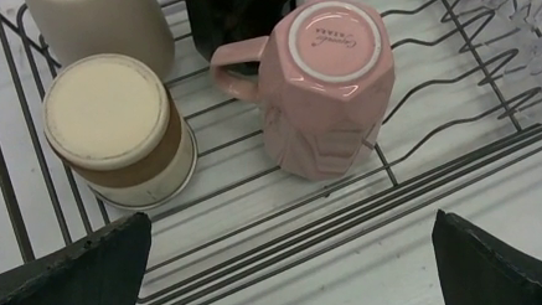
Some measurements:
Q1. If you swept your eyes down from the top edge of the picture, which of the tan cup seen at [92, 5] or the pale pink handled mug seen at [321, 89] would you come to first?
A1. the tan cup

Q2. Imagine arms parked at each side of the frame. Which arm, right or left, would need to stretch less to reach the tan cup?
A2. left

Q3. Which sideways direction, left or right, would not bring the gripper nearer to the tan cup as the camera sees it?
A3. right

